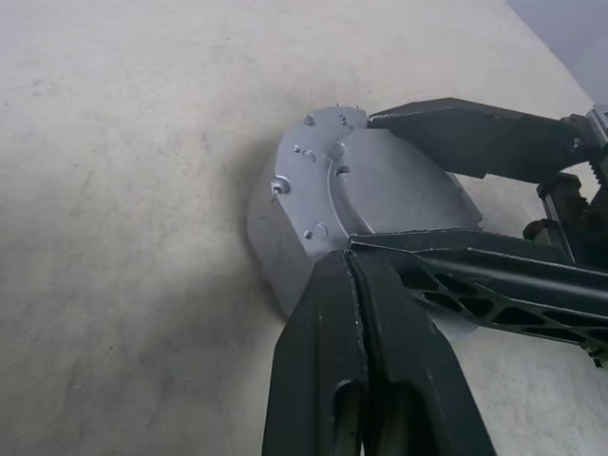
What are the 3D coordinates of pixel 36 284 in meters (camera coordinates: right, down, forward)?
(-0.068, 0.014, 0.094)

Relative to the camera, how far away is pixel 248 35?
0.182 metres

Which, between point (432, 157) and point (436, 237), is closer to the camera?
point (436, 237)

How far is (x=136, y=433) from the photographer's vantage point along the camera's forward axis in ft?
0.288

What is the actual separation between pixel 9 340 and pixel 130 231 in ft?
0.130

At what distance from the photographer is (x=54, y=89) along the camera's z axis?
12.1 cm

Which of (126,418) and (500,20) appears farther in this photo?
(500,20)

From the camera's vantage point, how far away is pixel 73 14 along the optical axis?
0.456 feet

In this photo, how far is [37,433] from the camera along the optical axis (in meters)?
0.081

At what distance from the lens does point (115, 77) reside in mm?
134

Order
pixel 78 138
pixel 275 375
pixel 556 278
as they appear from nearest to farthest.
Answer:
pixel 275 375 → pixel 556 278 → pixel 78 138

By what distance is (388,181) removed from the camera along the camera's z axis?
12.3 centimetres

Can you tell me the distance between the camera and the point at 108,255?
0.106m

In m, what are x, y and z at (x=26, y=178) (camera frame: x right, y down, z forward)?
(-0.079, -0.015, 0.105)

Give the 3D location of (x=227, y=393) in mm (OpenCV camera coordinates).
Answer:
(-21, 44, 100)

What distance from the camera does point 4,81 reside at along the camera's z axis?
114mm

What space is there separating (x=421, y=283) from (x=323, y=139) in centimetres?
5.9

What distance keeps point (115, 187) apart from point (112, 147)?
1.5 cm

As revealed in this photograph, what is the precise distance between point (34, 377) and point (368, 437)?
3.00 inches

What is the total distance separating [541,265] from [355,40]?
0.640 feet

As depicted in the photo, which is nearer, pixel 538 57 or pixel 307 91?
pixel 307 91

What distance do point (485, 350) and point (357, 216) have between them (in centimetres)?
9.3

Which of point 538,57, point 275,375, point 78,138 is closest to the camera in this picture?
point 275,375
